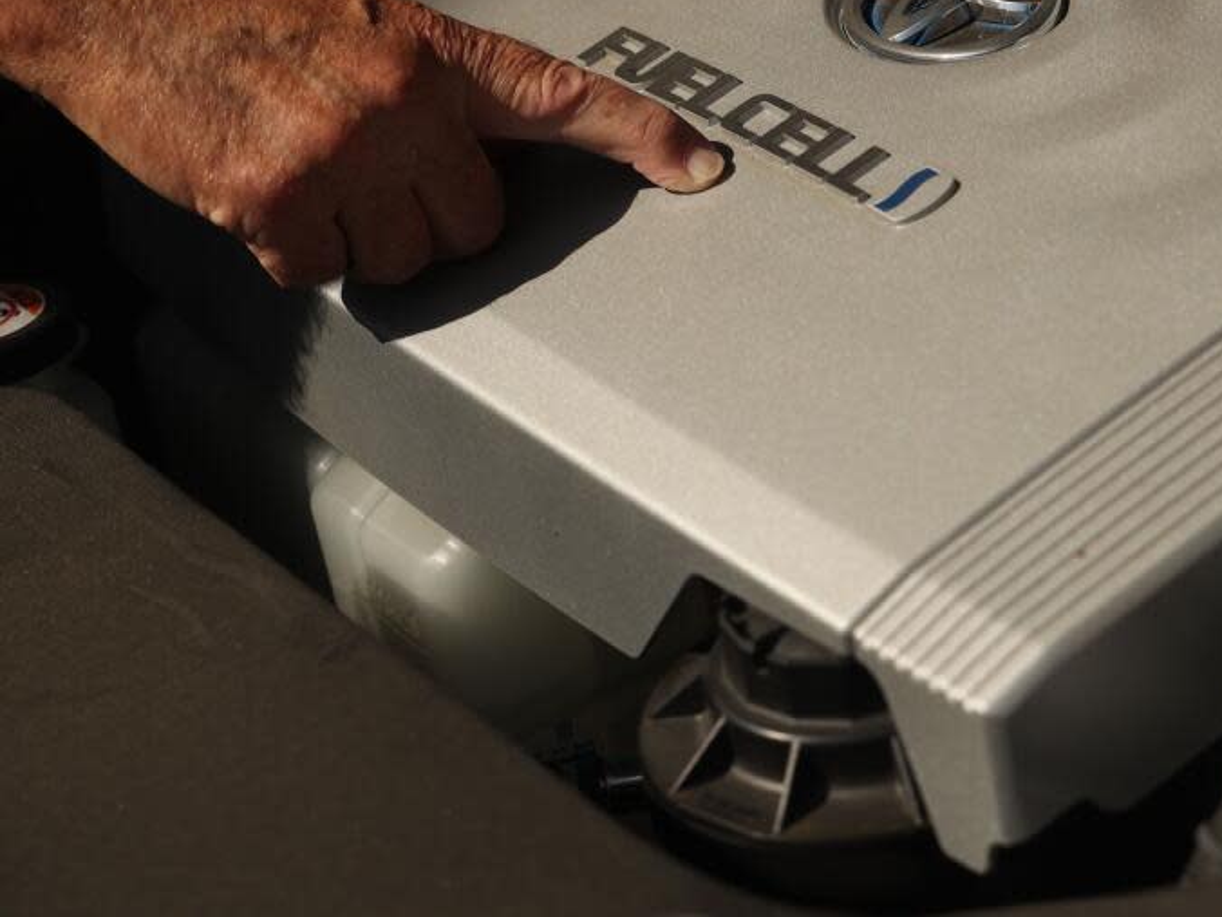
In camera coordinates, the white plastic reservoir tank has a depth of 1.16 m.
